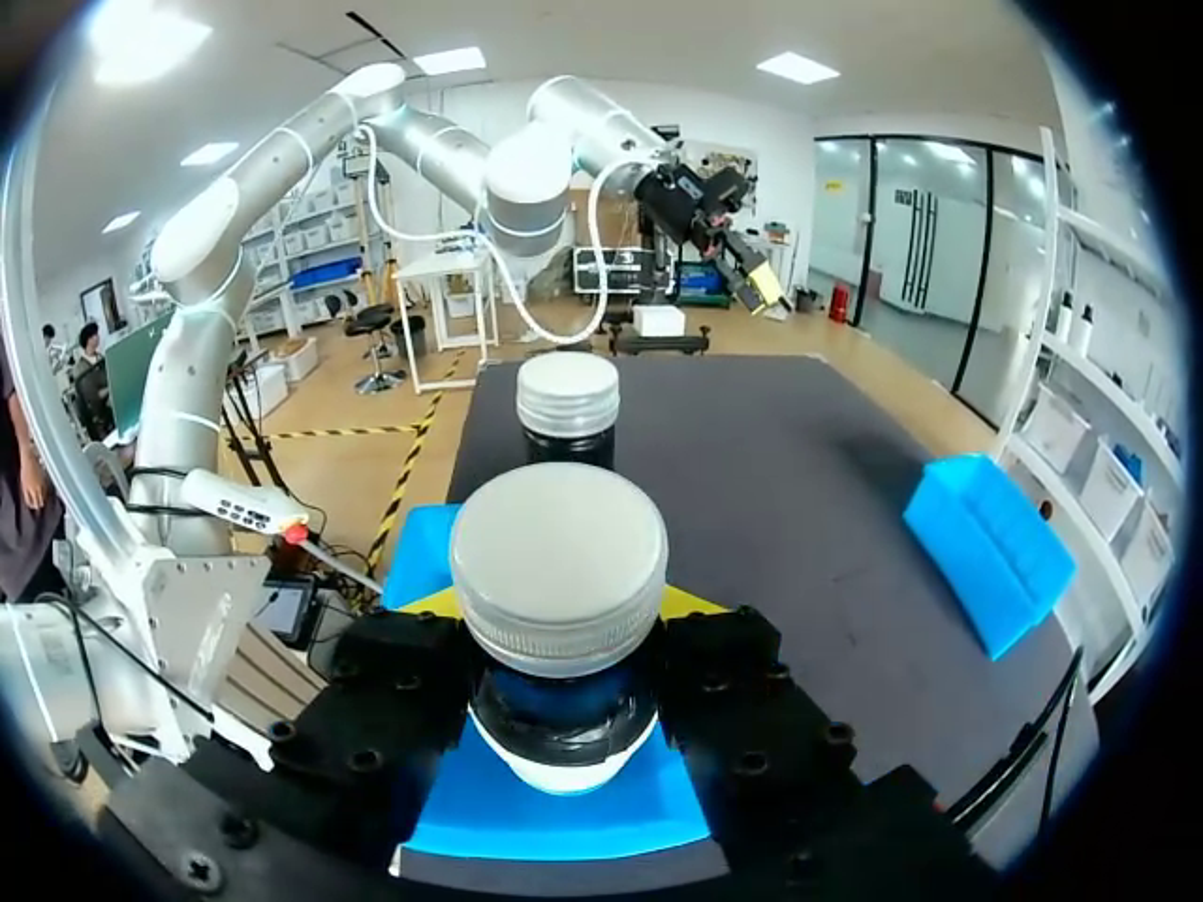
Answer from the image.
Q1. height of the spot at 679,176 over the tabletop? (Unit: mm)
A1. Approx. 305 mm.

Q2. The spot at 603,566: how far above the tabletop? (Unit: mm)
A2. Approx. 209 mm.

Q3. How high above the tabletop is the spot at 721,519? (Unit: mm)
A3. Approx. 0 mm.

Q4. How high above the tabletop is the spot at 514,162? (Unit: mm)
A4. Approx. 322 mm.

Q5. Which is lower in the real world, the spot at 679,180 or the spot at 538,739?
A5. The spot at 538,739.

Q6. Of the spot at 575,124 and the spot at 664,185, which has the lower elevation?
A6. The spot at 664,185.

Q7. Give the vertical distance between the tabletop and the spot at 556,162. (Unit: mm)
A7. Approx. 320 mm.

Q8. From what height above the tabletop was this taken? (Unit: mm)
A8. Approx. 267 mm.

